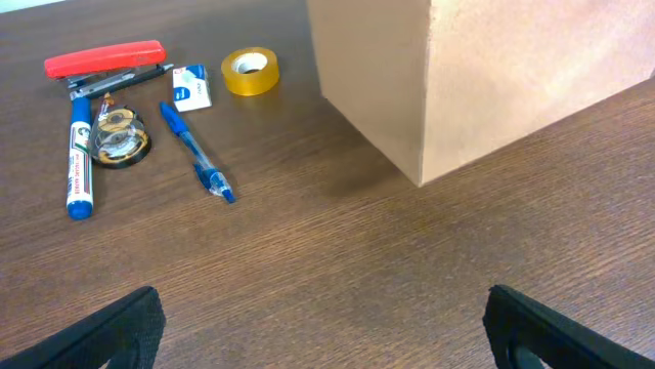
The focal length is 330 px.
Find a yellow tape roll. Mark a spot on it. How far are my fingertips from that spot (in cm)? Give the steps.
Where the fingertips would meet: pixel (324, 303), depth ≈ 9.5 cm
Yellow tape roll: pixel (249, 67), depth ≈ 33.0 cm
Ahead = object depth - fingertip depth = 33.0 - 9.5 = 23.5 cm
Right of the fingertips ≈ -7.8 cm
Down from the fingertips ≈ -15.1 cm
Total distance = √(ahead² + right² + down²) = √(23.5² + (-7.8)² + (-15.1)²) = 29.0 cm
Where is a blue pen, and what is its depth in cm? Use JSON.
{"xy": [210, 175], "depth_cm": 25.6}
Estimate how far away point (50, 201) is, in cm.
25.7
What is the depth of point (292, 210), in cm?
24.4
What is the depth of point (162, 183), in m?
0.26
